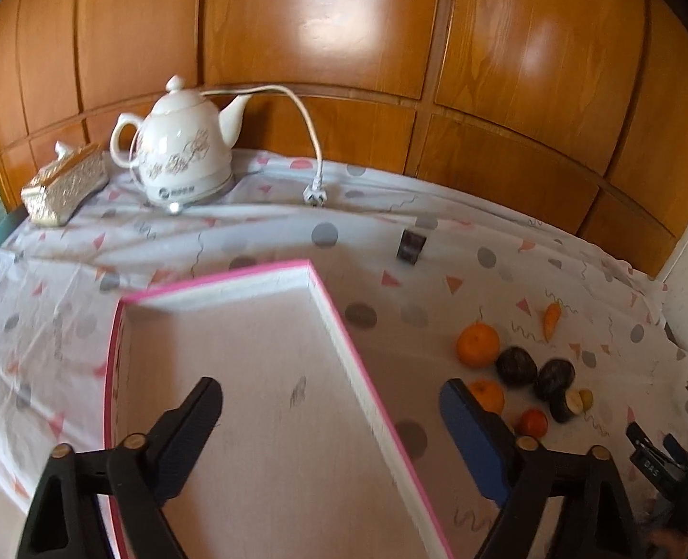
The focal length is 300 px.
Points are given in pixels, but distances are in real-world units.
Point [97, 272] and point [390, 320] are 342 mm apart.
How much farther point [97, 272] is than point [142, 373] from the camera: 69 mm.
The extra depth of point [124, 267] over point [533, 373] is 46 mm.
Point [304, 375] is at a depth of 216 mm.
